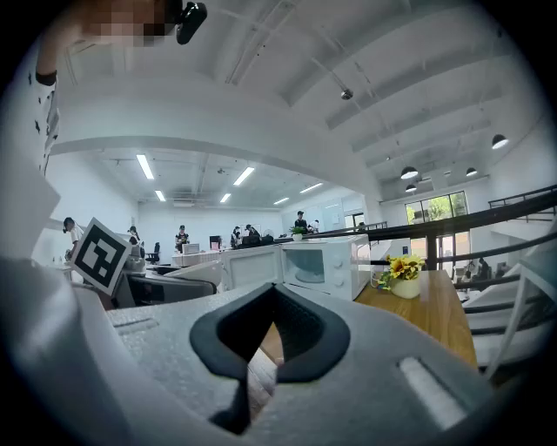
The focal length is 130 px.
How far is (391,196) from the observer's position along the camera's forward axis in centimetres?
450.6

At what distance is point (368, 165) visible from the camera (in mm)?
3994

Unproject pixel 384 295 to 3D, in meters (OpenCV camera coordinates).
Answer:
(0.442, 0.310, 0.413)

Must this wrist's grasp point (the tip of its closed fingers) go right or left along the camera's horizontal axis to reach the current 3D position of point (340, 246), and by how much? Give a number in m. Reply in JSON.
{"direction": "right", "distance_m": 0.250}

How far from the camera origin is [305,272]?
0.806 m

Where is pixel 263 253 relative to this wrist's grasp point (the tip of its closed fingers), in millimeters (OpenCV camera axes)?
(-73, 128, 619)

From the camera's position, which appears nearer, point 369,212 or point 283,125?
point 283,125

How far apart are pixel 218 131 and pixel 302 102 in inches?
78.42

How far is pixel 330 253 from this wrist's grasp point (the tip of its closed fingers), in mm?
465

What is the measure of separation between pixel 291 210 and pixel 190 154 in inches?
162.45

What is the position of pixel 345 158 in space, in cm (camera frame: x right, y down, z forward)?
(193.9, -177.8, 327.9)

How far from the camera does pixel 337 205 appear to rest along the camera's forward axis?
16.119 feet

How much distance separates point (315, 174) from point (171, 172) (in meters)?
4.113

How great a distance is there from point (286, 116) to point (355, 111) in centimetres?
170.0

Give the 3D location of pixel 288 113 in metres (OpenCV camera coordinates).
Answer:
(0.220, -2.125, 2.185)

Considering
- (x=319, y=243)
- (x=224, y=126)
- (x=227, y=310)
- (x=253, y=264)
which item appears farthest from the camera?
(x=224, y=126)

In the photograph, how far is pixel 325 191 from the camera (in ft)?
16.747

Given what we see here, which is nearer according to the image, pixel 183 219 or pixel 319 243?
pixel 319 243

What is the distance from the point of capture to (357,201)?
14.867 feet

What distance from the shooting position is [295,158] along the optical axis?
2.072 m

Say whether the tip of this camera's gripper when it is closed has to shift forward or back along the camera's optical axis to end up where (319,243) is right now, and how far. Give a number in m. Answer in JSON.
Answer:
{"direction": "forward", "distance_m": 0.476}

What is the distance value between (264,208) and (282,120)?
392.0cm

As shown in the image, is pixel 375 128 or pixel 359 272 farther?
pixel 375 128

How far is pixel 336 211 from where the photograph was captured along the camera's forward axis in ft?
16.064

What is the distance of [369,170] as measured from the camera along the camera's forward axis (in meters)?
4.251

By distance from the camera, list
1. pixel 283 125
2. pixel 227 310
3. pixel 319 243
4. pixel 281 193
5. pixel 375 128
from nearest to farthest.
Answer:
pixel 227 310, pixel 319 243, pixel 283 125, pixel 375 128, pixel 281 193

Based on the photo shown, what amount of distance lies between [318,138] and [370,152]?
229.1 centimetres
